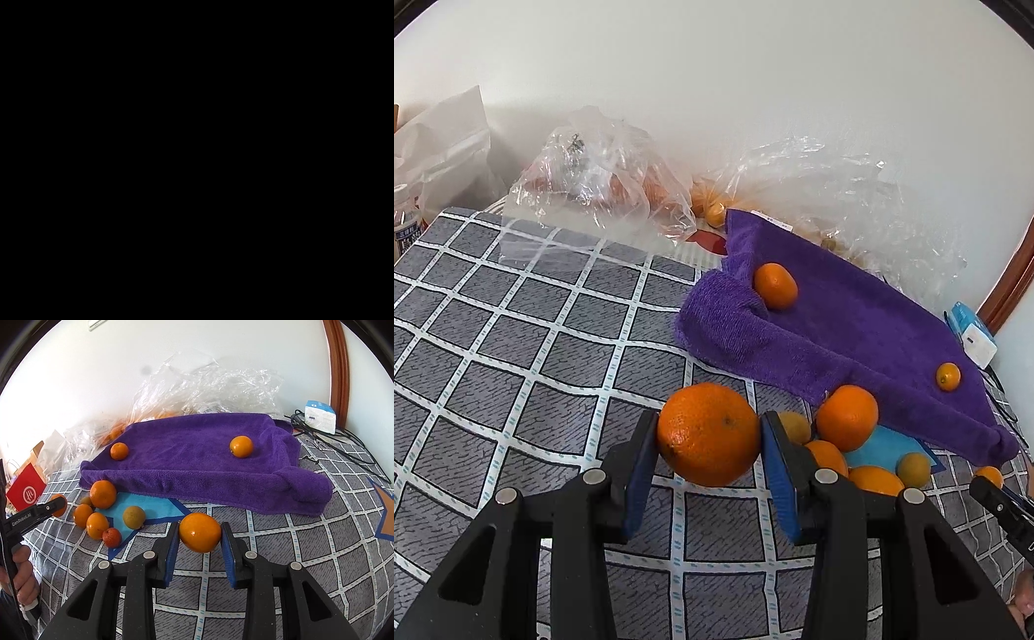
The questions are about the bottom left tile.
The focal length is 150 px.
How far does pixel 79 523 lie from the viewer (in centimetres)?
15.9

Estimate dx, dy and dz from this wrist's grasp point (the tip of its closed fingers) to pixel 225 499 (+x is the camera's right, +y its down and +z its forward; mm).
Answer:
(27, -24, 32)

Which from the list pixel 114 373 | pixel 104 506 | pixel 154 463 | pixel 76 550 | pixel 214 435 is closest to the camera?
pixel 76 550

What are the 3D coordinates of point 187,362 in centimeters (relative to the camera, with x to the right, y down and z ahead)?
(-3.7, -37.2, 33.7)

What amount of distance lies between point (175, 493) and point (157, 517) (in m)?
0.04

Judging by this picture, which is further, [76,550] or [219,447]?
[219,447]

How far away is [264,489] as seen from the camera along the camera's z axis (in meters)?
0.14

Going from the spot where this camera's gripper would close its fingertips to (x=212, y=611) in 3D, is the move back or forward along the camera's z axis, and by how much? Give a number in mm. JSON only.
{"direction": "back", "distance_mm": 39}

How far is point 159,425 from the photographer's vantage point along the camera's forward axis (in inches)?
13.33

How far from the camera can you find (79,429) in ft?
1.18

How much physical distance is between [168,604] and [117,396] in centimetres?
59.5

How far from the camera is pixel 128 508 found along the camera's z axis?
16.0 centimetres

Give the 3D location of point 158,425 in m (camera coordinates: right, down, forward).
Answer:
(-0.101, -0.153, 0.339)

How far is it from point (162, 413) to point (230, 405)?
0.18 m

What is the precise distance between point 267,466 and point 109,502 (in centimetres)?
22.7

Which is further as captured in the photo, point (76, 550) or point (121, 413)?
point (121, 413)

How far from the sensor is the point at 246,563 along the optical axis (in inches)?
2.82

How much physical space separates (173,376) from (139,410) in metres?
0.14

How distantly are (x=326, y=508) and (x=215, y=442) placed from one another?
0.680ft

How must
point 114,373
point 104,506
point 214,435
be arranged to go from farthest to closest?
point 114,373 → point 214,435 → point 104,506

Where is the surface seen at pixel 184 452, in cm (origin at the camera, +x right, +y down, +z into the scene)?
(-2.6, -6.1, 25.7)

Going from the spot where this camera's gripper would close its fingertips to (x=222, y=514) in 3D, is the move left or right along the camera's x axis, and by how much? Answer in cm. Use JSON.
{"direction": "right", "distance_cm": 2.4}

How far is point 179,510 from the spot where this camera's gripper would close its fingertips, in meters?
0.05

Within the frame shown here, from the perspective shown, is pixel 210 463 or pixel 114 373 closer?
pixel 210 463

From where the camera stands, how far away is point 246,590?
98mm

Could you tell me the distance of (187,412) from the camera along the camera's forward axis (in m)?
0.34

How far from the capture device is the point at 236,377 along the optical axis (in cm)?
29.8
